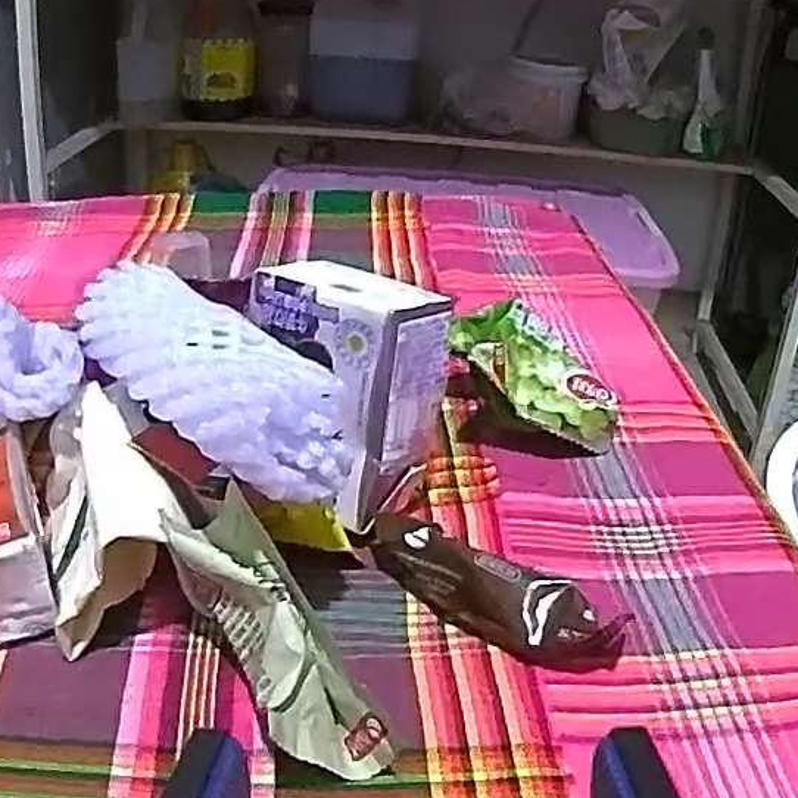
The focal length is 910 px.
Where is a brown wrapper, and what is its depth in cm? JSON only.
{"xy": [539, 616], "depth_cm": 23.6}
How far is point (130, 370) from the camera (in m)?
0.231
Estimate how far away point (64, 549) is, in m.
0.226
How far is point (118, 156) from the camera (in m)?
1.319
